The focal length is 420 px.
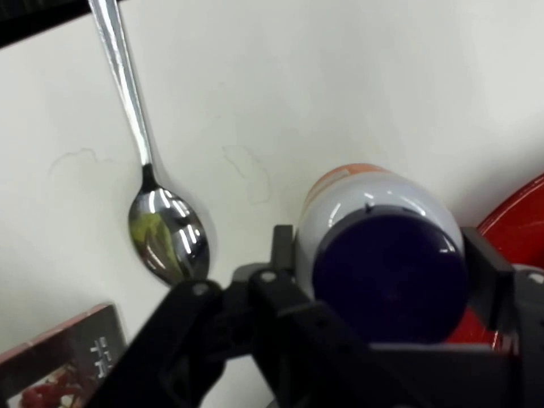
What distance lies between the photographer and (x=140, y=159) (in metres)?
0.24

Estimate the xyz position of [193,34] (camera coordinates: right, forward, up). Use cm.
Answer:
(-4.3, 23.2, 9.3)

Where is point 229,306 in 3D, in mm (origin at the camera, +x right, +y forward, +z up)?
(-12, 116, -28)

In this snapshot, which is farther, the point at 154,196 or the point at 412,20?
the point at 154,196

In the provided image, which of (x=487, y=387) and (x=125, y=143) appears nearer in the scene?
(x=487, y=387)

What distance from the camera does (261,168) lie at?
237mm

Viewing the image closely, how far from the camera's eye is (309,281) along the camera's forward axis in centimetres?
14.2

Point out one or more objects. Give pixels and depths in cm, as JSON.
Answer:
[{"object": "spoon", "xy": [168, 238], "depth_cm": 24.4}, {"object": "white table", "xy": [276, 85], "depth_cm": 23.0}]

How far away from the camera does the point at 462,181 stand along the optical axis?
224 mm

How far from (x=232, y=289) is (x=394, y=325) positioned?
5.5 cm

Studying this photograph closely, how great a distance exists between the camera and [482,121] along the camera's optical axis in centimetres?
21.8

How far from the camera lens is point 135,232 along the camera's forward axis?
0.802ft

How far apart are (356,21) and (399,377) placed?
19.5 cm

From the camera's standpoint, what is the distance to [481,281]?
0.14m

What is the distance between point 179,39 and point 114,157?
0.08m

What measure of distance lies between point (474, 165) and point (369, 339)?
0.14 meters

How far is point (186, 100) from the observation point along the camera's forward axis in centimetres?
23.7

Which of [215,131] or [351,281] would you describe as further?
[215,131]
